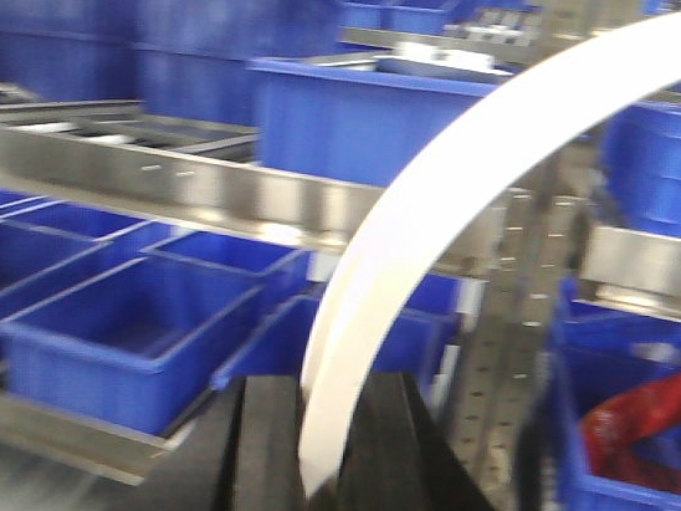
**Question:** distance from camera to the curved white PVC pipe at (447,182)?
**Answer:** Along the camera's viewing axis, the curved white PVC pipe at (447,182) is 88 mm out.

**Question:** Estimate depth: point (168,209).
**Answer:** The depth of point (168,209) is 1002 mm.

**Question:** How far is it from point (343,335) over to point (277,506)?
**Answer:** Going straight from point (343,335) to point (277,506) covers 25 mm.

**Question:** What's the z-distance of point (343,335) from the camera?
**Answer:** The distance from the camera to point (343,335) is 92 mm.

